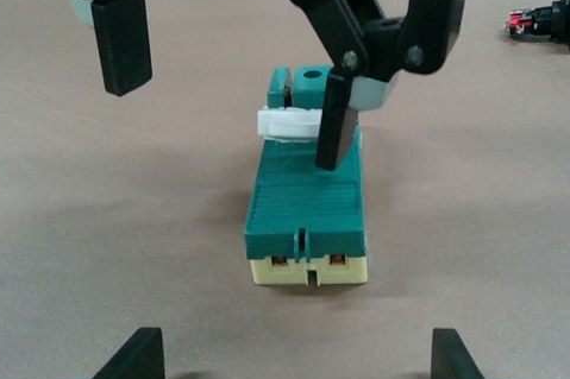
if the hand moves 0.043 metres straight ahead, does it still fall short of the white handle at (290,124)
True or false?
false
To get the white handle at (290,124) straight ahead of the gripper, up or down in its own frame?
up
